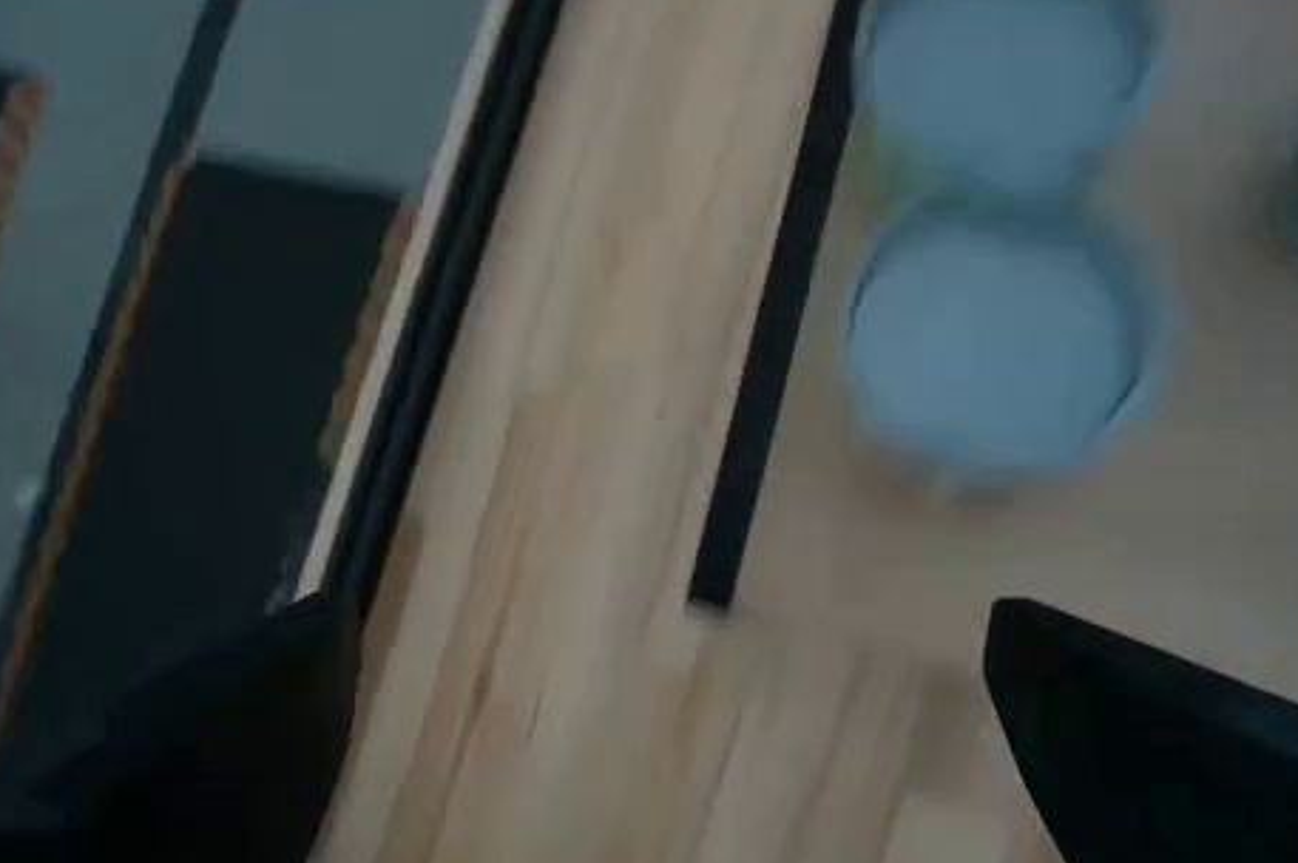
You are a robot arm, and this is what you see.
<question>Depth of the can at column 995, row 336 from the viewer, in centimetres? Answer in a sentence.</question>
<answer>The z-distance from the camera to the can at column 995, row 336 is 19.8 centimetres.</answer>
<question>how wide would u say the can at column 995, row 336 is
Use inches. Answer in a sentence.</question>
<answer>The width of the can at column 995, row 336 is 2.4 inches.</answer>
